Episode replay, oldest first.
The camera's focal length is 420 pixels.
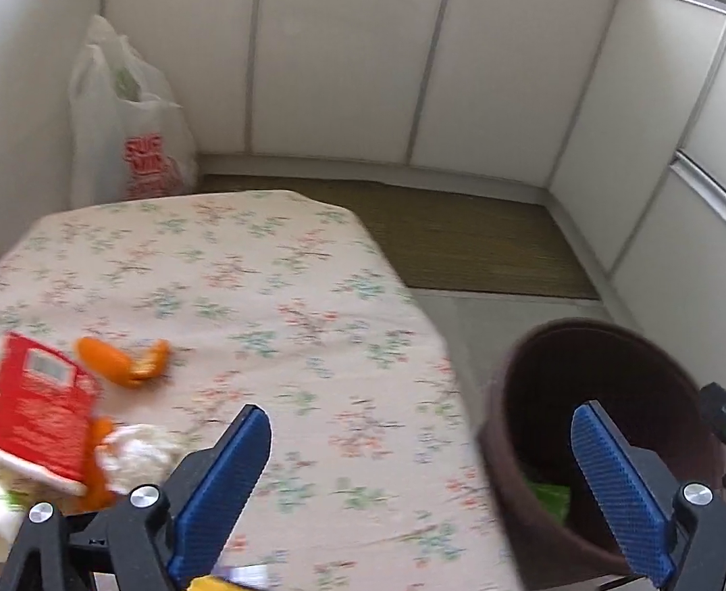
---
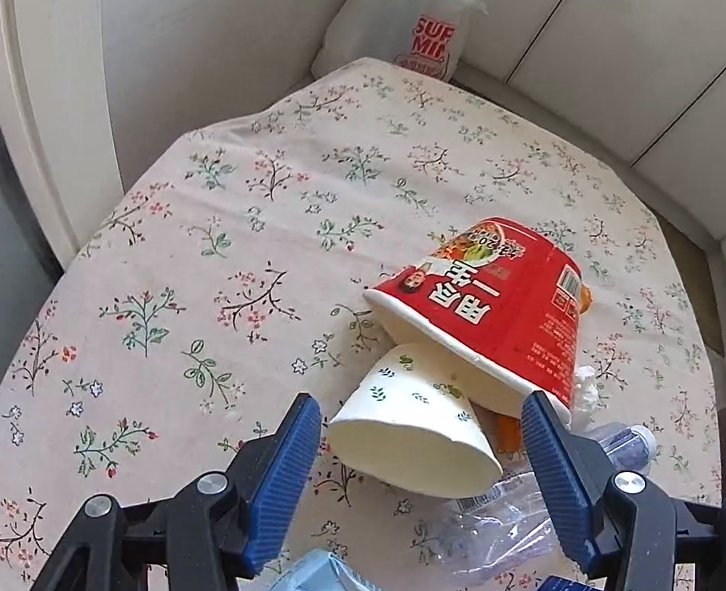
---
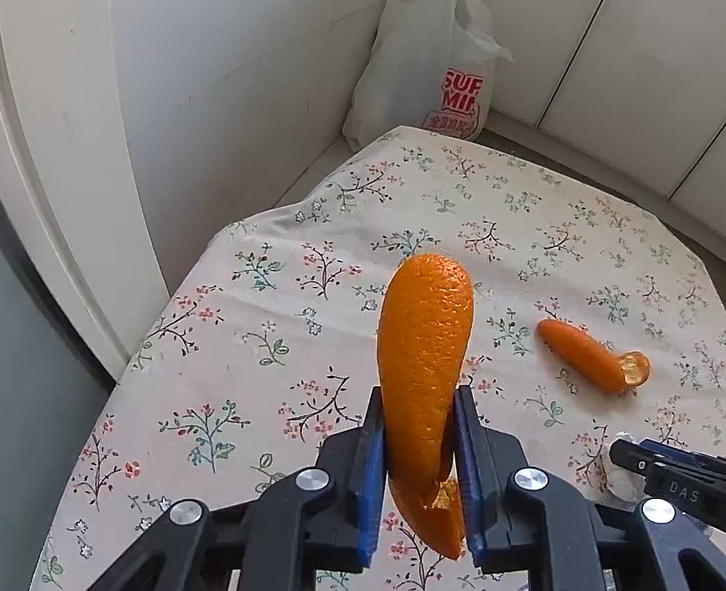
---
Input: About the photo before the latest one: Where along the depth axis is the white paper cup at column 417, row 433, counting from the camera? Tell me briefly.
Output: It's about 18.2 cm away.
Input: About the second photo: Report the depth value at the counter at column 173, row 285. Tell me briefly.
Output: Estimated at 25.2 cm.
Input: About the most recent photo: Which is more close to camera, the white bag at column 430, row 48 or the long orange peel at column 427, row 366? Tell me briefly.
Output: Going with the long orange peel.
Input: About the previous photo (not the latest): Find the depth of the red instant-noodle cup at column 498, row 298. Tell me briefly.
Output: It's about 22.2 cm away.
